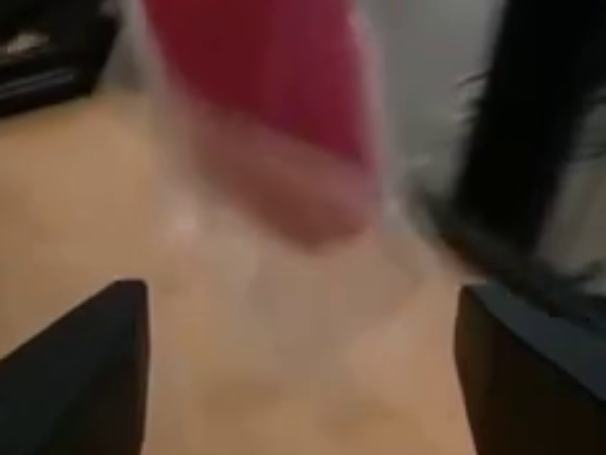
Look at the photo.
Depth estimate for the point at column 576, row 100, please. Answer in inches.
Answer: 42.4 in.
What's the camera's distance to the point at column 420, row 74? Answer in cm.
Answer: 266.4 cm.
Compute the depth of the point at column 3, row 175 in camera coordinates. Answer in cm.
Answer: 60.8 cm.
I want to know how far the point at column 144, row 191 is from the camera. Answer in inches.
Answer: 24.1 in.
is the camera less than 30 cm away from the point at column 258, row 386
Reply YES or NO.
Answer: NO.
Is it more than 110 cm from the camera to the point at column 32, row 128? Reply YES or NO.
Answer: NO.
